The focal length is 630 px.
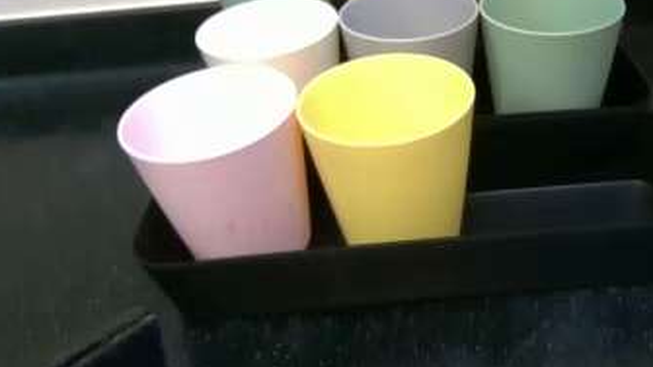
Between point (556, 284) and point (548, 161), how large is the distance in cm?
7.4

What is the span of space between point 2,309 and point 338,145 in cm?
20.2

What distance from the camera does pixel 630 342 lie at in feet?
0.814

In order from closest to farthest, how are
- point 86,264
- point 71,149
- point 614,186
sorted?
point 614,186 < point 86,264 < point 71,149

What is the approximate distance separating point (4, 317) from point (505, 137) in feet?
0.851

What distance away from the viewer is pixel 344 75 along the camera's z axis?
0.947 ft

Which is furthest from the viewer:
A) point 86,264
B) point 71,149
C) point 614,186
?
point 71,149

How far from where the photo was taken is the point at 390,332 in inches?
10.99

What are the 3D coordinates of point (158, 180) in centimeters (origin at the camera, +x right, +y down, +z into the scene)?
(-6.5, -0.1, 26.6)

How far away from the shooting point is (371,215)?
259 mm

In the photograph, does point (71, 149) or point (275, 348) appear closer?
point (275, 348)

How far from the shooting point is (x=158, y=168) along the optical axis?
0.854 feet

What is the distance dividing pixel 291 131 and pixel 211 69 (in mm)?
60

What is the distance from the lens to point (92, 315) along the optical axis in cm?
32.3

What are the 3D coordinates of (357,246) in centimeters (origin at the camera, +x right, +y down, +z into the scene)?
(1.4, 2.6, 26.4)

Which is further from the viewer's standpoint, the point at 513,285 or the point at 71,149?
the point at 71,149

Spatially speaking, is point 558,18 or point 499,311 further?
point 558,18

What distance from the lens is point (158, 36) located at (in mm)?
517

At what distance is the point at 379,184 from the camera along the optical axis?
246mm

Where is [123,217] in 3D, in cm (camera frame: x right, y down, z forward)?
(-11.2, 1.9, 38.2)

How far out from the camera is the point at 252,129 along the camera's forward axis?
1.025ft

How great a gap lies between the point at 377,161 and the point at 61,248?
211 mm

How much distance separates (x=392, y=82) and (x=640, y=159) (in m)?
0.136
